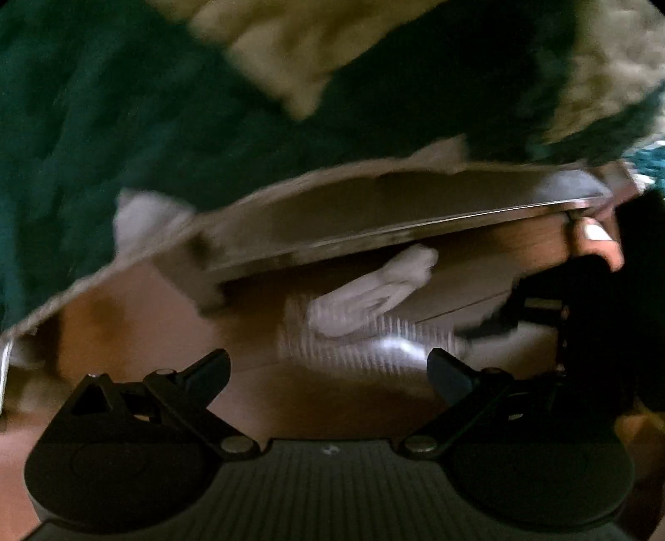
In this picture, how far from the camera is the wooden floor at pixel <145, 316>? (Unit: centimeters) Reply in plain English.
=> The camera sees the wooden floor at pixel <145, 316> at a depth of 30.9 cm.
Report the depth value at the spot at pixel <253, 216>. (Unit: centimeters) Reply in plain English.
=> The z-distance from the camera to the spot at pixel <253, 216> is 27.0 cm.
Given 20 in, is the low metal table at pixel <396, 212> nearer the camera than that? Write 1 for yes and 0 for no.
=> 1
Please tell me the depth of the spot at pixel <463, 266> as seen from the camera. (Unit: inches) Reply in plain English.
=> Measured from the camera, the spot at pixel <463, 266> is 13.9 in away.
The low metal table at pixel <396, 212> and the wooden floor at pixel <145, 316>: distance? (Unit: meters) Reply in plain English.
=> Taking depth into account, the low metal table at pixel <396, 212> and the wooden floor at pixel <145, 316> are 0.290 m apart.
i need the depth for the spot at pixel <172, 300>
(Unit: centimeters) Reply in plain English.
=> From the lens, the spot at pixel <172, 300> is about 32.0 cm away.
